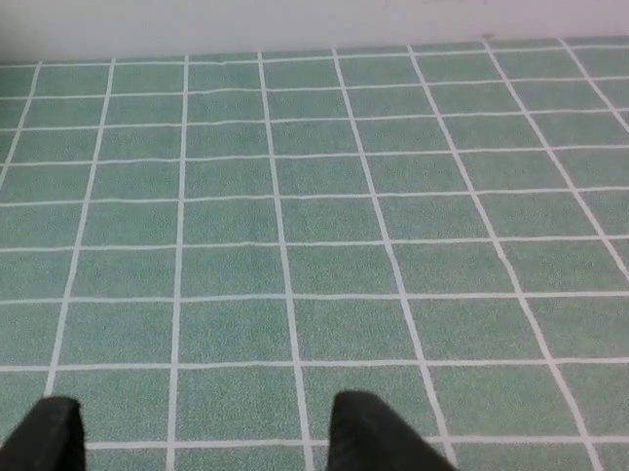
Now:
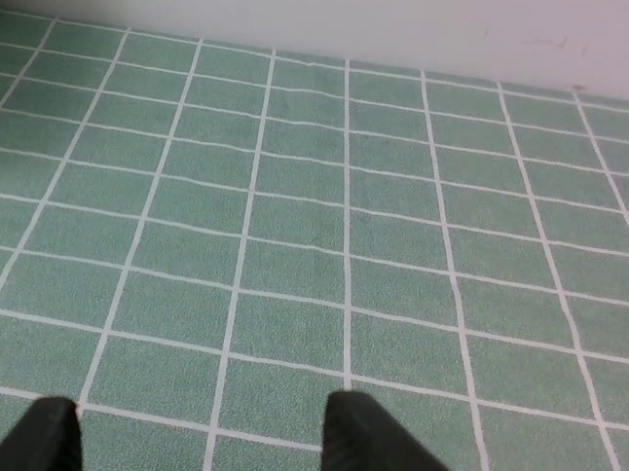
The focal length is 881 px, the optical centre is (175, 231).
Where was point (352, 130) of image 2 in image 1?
[273, 120]
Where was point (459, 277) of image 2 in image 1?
[394, 244]
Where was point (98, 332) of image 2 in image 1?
[46, 370]
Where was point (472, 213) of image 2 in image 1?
[399, 179]
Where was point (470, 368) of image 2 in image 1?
[416, 331]
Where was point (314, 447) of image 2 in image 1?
[276, 441]
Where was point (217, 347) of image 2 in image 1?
[166, 361]
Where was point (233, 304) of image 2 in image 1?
[176, 315]
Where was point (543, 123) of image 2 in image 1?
[458, 76]
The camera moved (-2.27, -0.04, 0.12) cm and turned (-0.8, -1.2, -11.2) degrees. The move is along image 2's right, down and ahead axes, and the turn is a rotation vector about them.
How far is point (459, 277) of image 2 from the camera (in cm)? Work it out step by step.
Same point in image 1: (394, 244)
Lens distortion: small
With the camera's turn undone = (394, 244) rotated by (0.8, 1.2, 11.2) degrees = (408, 276)
Parallax in x = 408 − 459 = -51 px
Pixels from centre = 408 − 175 = 233 px
Depth = (focal length × move right − pixels from centre × move ahead) / parallax = (881 × (-2.27) − 233 × 0.12) / (-51) = (-1999.87 − 27.96) / (-51) = -2027.83 / (-51) = 39.8 cm
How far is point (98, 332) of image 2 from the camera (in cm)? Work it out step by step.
Same point in image 1: (46, 370)
Lens distortion: small
With the camera's turn undone = (46, 370) rotated by (0.8, 1.2, 11.2) degrees = (42, 331)
Parallax in x = 42 − 98 = -56 px
Pixels from centre = 42 − 175 = -133 px
Depth = (focal length × move right − pixels from centre × move ahead) / parallax = (881 × (-2.27) − (-133) × 0.12) / (-56) = (-1999.87 − (-15.96)) / (-56) = -1983.91 / (-56) = 35.4 cm
